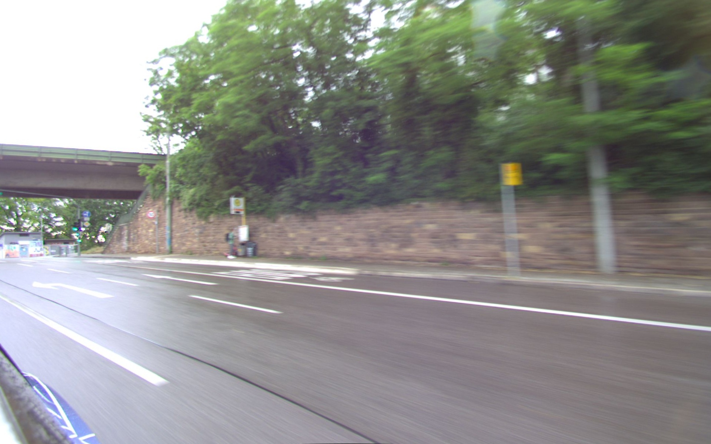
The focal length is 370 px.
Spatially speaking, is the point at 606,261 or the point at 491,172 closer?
the point at 606,261

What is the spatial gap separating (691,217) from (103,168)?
40918 millimetres

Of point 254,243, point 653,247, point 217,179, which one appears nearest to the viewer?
point 653,247

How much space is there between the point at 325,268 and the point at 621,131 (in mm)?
10193

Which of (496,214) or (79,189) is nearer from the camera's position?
(496,214)

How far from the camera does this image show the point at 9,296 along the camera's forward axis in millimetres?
7828

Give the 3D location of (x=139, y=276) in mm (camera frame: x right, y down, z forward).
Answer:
(-6564, 1703, 11497)

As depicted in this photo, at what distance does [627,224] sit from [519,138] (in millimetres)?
4367

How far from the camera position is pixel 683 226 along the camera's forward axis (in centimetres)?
982

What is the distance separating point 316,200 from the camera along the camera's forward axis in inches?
730

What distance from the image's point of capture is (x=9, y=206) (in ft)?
207

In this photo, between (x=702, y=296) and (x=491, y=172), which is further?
(x=491, y=172)

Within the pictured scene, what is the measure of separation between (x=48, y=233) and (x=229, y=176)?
66.3 metres

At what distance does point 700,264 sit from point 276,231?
662 inches

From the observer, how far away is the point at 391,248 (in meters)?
15.5

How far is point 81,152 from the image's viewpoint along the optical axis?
32.6 m

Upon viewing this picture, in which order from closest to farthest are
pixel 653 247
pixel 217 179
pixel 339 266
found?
1. pixel 653 247
2. pixel 339 266
3. pixel 217 179

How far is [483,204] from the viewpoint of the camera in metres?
13.2

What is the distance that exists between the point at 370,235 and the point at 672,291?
10239 mm

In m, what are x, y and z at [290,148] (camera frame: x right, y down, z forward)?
(-3.64, -4.30, 22.47)

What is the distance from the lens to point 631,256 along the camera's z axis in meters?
10.5

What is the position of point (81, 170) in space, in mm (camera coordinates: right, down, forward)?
(-24835, -4514, 34164)

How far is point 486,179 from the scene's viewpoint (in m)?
13.3
